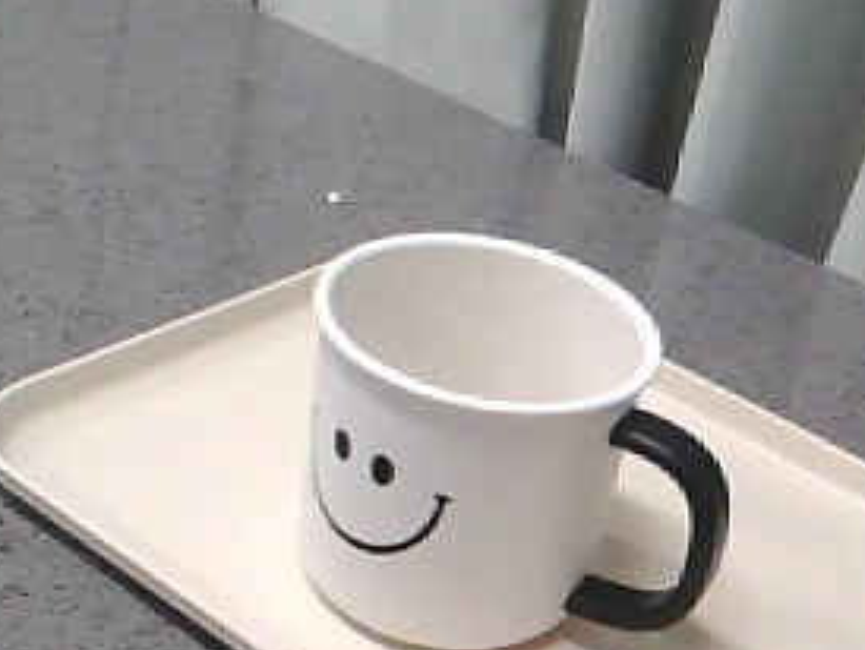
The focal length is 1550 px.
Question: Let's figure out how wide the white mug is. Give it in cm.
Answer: 10

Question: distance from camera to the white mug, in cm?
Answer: 47

